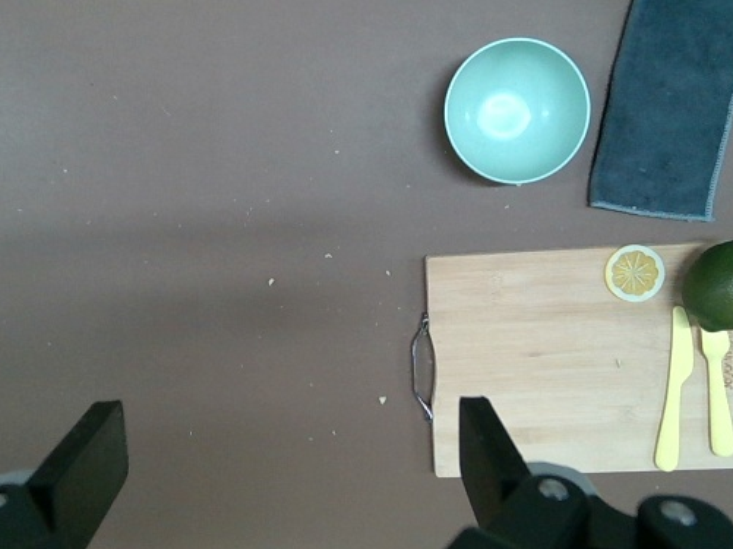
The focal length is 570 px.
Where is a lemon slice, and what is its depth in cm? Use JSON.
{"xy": [635, 271], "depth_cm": 56.2}
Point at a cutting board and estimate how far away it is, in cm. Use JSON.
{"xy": [530, 334], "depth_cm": 57.4}
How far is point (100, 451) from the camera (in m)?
0.133
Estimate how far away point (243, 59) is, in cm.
57.7
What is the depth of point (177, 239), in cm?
59.6
